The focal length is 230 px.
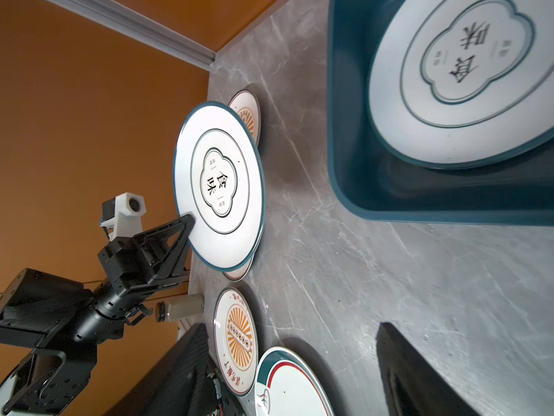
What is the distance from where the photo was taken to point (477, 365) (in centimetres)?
18.3

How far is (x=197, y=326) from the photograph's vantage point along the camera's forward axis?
0.09 meters

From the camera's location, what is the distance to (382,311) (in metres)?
0.25

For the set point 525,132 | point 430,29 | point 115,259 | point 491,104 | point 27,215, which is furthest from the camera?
point 27,215

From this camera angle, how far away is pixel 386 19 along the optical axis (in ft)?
0.79

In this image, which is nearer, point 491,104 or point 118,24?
point 491,104

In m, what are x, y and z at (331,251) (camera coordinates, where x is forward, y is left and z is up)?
(0.307, -0.073, -0.054)

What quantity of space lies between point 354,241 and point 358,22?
228 mm

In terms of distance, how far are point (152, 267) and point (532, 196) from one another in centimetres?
37.4

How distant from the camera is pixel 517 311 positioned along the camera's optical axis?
6.52 inches

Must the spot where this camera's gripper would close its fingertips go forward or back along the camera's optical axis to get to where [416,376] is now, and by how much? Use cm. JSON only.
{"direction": "back", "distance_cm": 3.1}

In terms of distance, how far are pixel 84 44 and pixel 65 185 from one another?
12.39 inches

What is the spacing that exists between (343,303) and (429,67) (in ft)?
0.84

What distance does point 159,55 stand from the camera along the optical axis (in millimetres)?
650

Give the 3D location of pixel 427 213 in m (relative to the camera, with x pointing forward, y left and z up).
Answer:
(0.151, -0.101, -0.004)

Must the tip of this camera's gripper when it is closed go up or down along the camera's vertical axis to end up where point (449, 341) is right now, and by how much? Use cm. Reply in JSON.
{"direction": "down", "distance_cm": 6.2}

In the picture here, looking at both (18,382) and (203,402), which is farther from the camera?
(203,402)

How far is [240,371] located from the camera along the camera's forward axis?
46.4 cm

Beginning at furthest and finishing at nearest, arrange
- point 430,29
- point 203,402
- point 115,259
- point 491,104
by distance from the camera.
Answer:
point 203,402 → point 115,259 → point 430,29 → point 491,104

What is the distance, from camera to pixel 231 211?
273 mm

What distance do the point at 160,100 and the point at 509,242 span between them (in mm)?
767

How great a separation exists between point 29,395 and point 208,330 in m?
0.35

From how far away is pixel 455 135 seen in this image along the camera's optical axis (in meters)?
0.18

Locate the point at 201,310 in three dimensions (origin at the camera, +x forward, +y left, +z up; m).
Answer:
(0.641, 0.197, -0.254)

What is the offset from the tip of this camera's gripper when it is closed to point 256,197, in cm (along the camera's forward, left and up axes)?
(14.2, 2.5, 5.8)

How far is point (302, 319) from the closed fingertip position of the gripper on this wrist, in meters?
0.27
